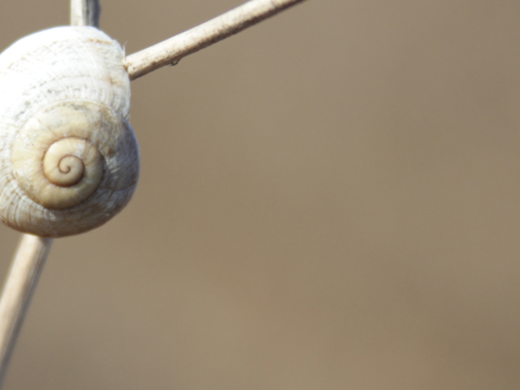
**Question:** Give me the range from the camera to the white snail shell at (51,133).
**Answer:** 4.8 cm.

